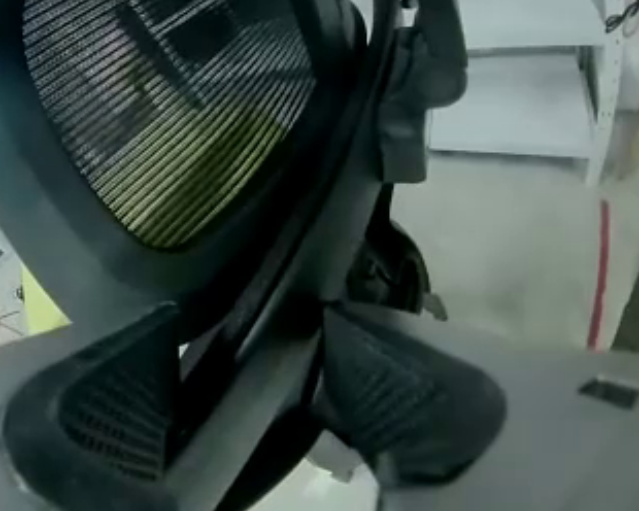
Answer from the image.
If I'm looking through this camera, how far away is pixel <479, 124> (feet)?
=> ~4.1 feet
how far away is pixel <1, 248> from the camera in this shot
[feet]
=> ~10.0 feet
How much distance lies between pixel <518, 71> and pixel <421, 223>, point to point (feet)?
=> ~2.7 feet
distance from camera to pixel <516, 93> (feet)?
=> ~3.9 feet
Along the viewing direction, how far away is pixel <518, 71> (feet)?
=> ~3.9 feet
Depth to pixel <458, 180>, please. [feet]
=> ~4.1 feet
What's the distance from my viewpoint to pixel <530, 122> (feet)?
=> ~3.8 feet
